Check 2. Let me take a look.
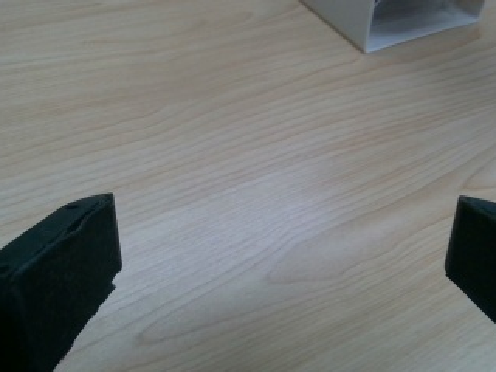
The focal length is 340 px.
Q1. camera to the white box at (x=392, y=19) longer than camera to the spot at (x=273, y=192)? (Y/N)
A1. Y

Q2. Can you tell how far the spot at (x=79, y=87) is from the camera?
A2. 223 millimeters

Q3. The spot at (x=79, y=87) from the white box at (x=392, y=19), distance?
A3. 269 millimeters

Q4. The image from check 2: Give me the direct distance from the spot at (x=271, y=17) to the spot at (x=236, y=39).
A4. 49 millimeters

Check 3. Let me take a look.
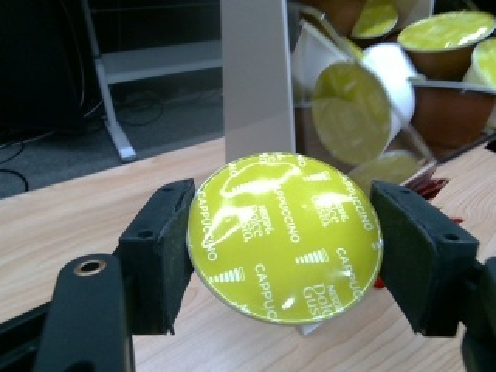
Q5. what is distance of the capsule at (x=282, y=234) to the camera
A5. 82 millimeters

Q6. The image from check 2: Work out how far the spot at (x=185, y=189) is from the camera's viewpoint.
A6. 179 millimeters

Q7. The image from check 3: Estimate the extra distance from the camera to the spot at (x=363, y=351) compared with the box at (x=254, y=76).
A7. 63 millimeters

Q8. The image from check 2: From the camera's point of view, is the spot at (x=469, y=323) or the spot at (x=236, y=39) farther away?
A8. The spot at (x=236, y=39)

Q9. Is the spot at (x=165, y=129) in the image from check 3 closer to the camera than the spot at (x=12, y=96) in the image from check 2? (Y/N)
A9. N

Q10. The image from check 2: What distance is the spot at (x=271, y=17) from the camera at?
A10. 294 millimeters

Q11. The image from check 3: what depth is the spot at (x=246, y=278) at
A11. 78 millimeters

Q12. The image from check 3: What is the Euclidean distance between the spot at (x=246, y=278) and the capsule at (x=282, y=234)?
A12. 14 millimeters

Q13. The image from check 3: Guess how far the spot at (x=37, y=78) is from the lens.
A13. 1352 millimeters

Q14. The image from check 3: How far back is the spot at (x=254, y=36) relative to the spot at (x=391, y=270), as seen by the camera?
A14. 114 millimeters

